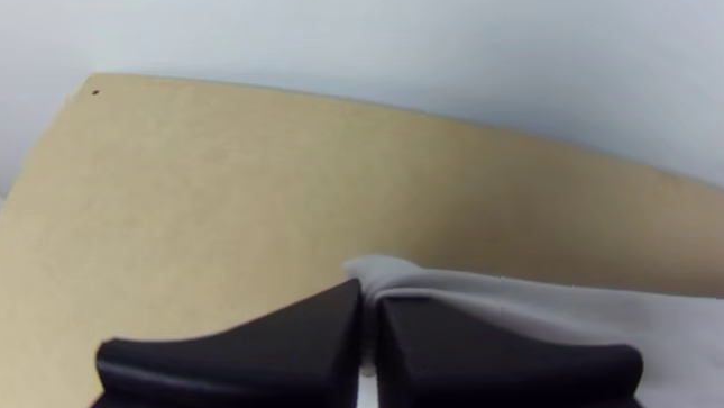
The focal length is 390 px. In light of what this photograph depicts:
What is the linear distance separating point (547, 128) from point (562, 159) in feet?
0.155

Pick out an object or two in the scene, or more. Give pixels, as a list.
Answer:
- cloth (574, 309)

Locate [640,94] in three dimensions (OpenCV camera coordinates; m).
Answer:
(0.261, -0.099, 0.285)

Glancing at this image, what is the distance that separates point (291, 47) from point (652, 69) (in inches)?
12.45

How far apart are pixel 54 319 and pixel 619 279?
37.6 cm

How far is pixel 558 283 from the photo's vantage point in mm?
229

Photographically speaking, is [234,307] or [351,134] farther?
[351,134]

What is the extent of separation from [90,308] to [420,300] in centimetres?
19.6

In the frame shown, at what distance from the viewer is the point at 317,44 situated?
0.278m

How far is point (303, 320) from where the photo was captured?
68mm

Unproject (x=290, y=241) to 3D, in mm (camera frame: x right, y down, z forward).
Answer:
(-42, 22, 223)

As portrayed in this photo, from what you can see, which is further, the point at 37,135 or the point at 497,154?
the point at 37,135

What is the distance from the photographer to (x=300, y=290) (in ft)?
0.681

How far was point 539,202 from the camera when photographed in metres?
0.265

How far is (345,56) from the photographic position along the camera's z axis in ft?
0.940

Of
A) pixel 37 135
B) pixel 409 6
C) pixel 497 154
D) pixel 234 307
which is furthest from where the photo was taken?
pixel 37 135

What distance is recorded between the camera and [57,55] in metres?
0.273

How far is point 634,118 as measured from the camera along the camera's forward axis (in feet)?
1.011
